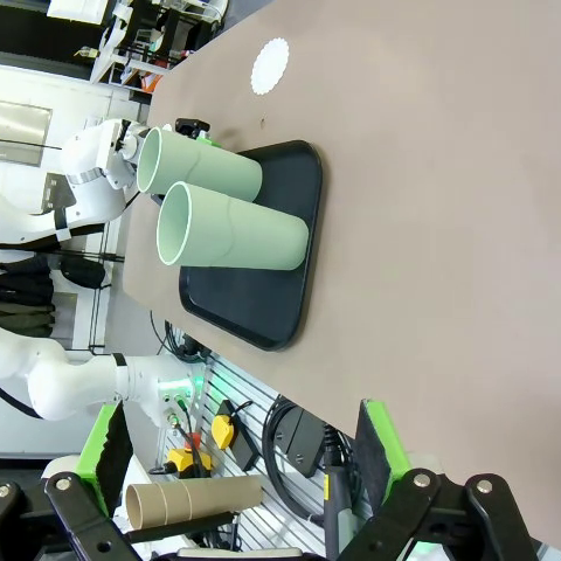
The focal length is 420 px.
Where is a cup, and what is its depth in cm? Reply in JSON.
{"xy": [208, 228], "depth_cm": 40.5}
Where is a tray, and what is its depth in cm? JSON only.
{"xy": [255, 304], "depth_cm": 56.9}
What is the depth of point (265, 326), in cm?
54.2
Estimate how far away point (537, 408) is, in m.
0.244
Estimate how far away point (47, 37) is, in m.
3.669
